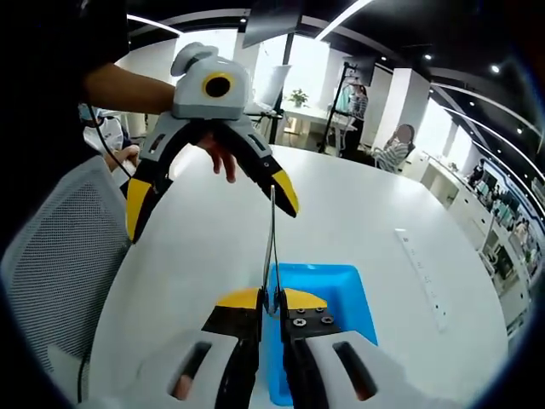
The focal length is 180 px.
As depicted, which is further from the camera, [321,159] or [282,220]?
[321,159]

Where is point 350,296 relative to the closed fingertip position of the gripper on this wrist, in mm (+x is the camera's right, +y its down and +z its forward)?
(102, 60, 84)

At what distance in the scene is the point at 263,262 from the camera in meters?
0.272

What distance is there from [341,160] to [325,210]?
42.3 centimetres

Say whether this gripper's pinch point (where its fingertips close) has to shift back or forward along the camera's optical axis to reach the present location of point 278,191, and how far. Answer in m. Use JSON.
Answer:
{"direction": "forward", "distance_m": 0.055}

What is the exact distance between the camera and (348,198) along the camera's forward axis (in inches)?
18.68

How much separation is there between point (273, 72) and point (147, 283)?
0.960 metres

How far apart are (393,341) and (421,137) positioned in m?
4.939

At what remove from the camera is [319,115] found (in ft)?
7.026

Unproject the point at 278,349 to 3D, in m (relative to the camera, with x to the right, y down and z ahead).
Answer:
(0.006, 0.168, 0.166)

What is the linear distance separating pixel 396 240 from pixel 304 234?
0.247 metres

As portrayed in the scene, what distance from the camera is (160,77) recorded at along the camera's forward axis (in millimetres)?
2504

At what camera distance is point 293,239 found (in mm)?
322

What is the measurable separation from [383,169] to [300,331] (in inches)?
85.54

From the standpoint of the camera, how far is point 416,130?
3016 mm

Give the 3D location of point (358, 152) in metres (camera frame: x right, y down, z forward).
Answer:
(1.082, -0.711, 2.047)

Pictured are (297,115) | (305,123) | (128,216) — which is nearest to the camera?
(128,216)

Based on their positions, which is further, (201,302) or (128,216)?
(201,302)

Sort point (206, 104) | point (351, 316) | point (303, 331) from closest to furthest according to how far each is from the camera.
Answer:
1. point (303, 331)
2. point (206, 104)
3. point (351, 316)

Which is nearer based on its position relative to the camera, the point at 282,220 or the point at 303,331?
the point at 303,331

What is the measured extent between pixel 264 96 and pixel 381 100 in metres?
4.021

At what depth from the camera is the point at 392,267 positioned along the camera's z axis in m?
0.295

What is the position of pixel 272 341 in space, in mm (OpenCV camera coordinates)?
(-1, 157, 171)

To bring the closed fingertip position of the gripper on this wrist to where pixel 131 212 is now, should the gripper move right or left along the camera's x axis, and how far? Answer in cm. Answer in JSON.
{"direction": "left", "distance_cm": 11.8}

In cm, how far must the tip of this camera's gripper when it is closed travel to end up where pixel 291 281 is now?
11.1

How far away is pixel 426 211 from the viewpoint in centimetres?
53.4

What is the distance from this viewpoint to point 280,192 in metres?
0.180
